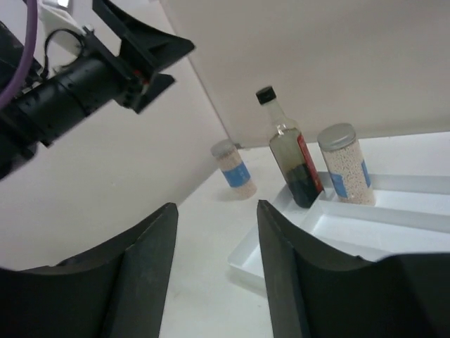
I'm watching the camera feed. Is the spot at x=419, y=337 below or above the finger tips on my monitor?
below
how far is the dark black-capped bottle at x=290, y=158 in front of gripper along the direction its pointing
roughly 26.0 centimetres
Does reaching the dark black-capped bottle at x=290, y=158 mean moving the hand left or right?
right
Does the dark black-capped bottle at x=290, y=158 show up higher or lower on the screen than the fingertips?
higher
